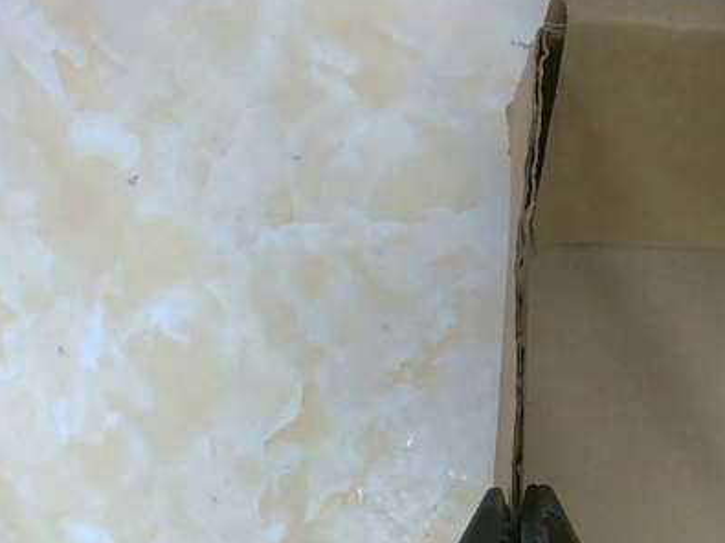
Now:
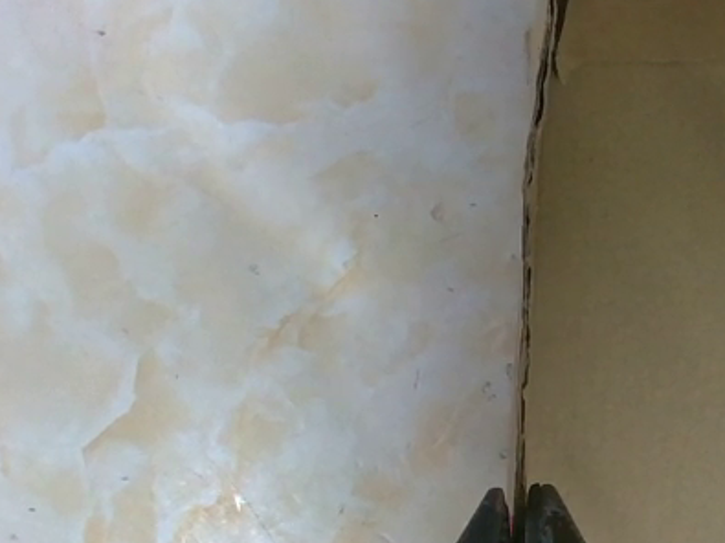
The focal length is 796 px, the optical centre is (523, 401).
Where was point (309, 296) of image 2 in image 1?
[422, 348]
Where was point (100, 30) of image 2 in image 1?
[296, 155]
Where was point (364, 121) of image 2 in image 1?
[469, 224]
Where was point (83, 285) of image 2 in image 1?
[272, 329]
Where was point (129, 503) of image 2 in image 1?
[290, 484]
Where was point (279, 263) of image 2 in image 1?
[403, 323]
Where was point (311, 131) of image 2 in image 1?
[431, 229]
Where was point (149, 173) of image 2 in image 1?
[320, 254]
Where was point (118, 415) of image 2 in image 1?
[288, 422]
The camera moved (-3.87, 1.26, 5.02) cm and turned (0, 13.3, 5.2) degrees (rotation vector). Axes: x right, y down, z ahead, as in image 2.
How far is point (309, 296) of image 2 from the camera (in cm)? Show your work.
Same point in image 1: (422, 348)
Lens distortion: small
Without the rotation = (422, 348) rotated by (0, -13.3, -5.2) degrees = (220, 364)
Parallax in x = 220 − 309 = -89 px
Pixels from centre = 220 − 523 = -303 px
Depth = (focal length × move right − pixels from centre × move ahead) ÷ parallax = (796 × (-3.87) − (-303) × 5.02) ÷ (-89) = (-3080.52 − (-1521.06)) ÷ (-89) = -1559.46 ÷ (-89) = 17.5 cm
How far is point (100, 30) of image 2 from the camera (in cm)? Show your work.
Same point in image 1: (296, 155)
Lens distortion: small
Without the rotation = (296, 155) rotated by (0, -13.3, -5.2) degrees = (53, 162)
Parallax in y = 162 − 30 = 132 px
Pixels from centre = 162 − 401 = -239 px
Depth = (focal length × move down − pixels from centre × move ahead) ÷ parallax = (796 × 1.26 − (-239) × 5.02) ÷ 132 = (1002.96 − (-1199.78)) ÷ 132 = 2202.74 ÷ 132 = 16.7 cm
